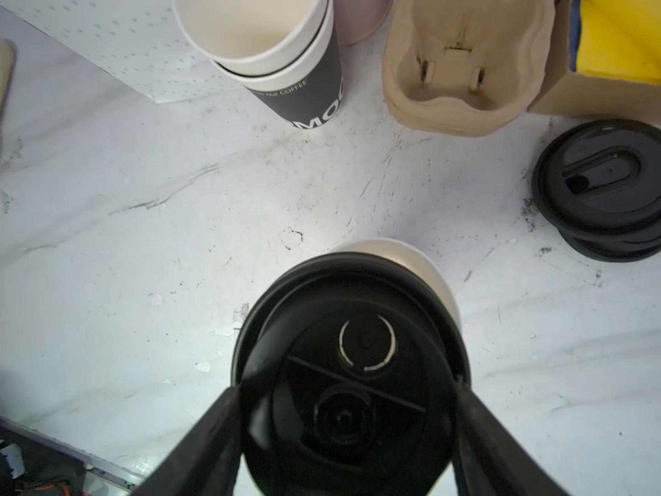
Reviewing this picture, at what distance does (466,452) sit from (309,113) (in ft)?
0.73

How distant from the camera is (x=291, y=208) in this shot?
0.907ft

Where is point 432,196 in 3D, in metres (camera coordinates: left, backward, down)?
(-0.093, -0.246, -0.044)

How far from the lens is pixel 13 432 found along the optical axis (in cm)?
34.2

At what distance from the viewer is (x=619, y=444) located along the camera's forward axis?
0.703 feet

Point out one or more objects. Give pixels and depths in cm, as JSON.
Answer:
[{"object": "black lid", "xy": [350, 339], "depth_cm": 9.0}, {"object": "pulp carrier", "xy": [462, 72], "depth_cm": 22.0}]

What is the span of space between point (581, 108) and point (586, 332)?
168 mm

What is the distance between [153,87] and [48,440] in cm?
39.0

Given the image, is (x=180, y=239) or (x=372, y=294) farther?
(x=180, y=239)

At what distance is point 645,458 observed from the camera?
210 mm

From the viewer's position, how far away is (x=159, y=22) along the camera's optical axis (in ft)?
0.65

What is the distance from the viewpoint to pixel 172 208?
1.005ft

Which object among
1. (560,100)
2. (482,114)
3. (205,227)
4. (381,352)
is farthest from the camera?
(205,227)

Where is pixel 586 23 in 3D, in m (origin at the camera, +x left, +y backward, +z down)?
(-0.183, -0.186, -0.150)

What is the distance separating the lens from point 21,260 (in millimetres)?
353

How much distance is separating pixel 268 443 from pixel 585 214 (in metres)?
0.24

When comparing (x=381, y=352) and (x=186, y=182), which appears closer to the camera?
(x=381, y=352)

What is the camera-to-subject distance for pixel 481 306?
23.7 cm
